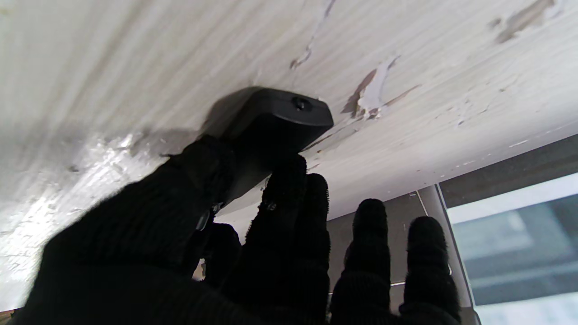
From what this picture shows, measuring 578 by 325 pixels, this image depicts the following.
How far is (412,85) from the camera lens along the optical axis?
0.107 m

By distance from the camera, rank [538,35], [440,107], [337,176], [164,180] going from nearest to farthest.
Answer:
[164,180] → [538,35] → [440,107] → [337,176]

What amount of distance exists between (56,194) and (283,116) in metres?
0.117

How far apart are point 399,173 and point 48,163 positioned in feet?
0.870

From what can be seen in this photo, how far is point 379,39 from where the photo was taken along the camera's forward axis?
0.256ft

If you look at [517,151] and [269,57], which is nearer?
[269,57]

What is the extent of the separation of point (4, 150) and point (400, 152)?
0.214m

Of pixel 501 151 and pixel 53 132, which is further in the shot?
pixel 501 151

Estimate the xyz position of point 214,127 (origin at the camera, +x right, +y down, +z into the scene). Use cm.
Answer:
(-2.9, -1.6, 10.0)

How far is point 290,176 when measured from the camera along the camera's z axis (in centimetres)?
11.7

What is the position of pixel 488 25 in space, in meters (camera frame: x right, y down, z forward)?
(0.070, -0.049, 0.084)

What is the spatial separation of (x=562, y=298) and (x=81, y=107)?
0.532 meters

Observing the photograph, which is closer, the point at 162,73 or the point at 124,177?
the point at 162,73

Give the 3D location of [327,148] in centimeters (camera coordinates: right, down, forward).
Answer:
(2.5, -1.1, 14.8)

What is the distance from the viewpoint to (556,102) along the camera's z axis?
0.576 feet

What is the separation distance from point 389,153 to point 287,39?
141 millimetres

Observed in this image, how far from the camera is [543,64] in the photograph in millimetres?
120

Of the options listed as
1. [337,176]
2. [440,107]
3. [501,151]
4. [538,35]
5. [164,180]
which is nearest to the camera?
[164,180]

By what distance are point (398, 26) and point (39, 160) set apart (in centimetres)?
13.3

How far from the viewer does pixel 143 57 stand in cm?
6.3

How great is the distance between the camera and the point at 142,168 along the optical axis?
114mm

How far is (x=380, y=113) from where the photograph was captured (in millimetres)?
124

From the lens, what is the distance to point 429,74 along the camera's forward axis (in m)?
0.103
